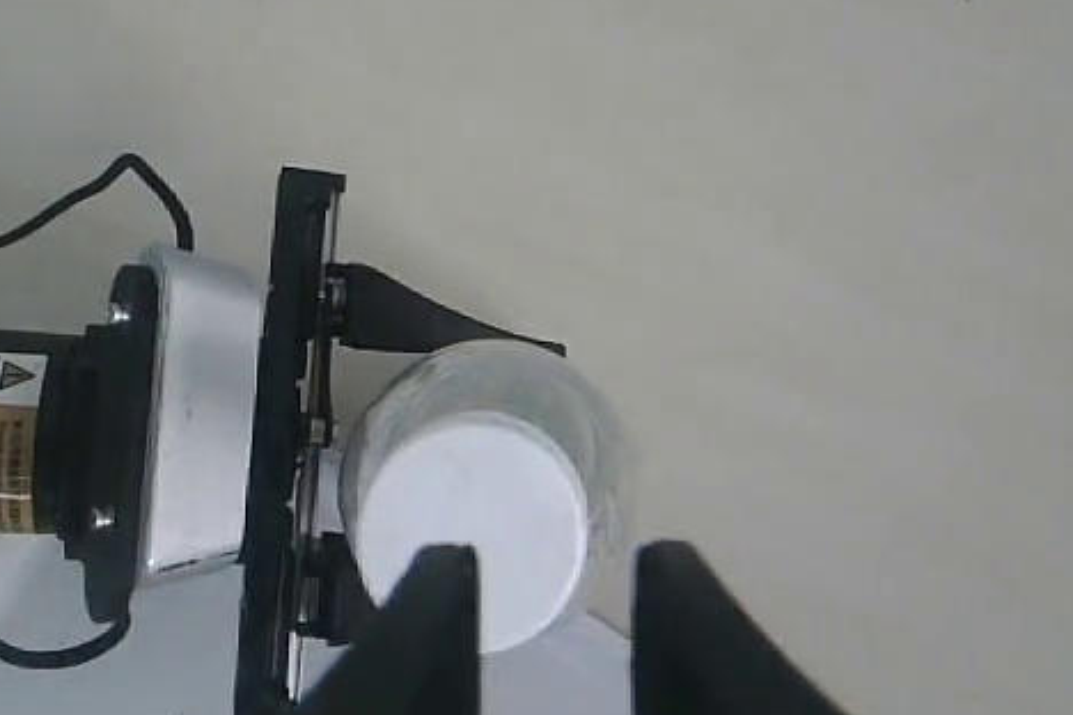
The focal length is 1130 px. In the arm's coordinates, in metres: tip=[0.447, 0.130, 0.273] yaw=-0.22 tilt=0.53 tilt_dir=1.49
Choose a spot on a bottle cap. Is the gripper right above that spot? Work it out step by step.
Bottle cap: at (473, 519)
Spot straight below the gripper: (578, 595)
Offset right in the picture ≈ -0.017 m
Offset up in the picture ≈ 0.012 m
Picture right, in the arm's axes = (cos(yaw), sin(yaw)) = (cos(-0.22), sin(-0.22)) = (0.976, -0.218)
Picture up, in the arm's axes = (-sin(yaw), cos(yaw)) = (0.218, 0.976)
Move = offset right × picture right + offset up × picture up = -0.017 × (0.976, -0.218) + 0.012 × (0.218, 0.976) = (-0.014, 0.015) m
New position = tip + move = (0.447, 0.130) + (-0.014, 0.015) = (0.433, 0.145) m
Distance to move = √((-0.014)² + 0.015²) = 0.021 m
Lined up (within 0.02 m)? 0.021 ≥ 0.02, so no
